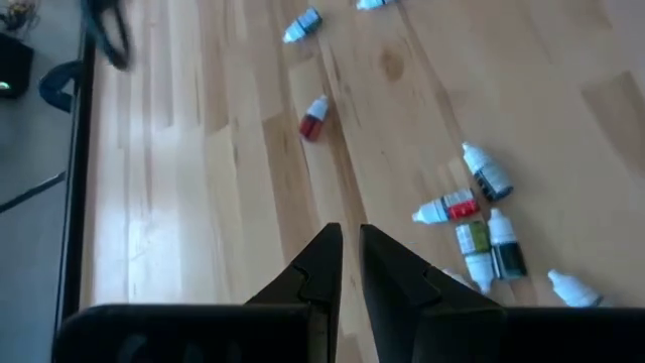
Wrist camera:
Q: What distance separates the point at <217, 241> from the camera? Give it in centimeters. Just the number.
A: 34.6
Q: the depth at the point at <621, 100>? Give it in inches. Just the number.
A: 8.8
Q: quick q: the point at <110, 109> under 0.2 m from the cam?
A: No.
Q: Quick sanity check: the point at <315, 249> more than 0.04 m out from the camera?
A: Yes.
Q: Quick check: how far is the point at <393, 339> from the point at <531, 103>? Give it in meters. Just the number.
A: 0.245
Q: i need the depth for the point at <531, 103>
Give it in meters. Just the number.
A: 0.247
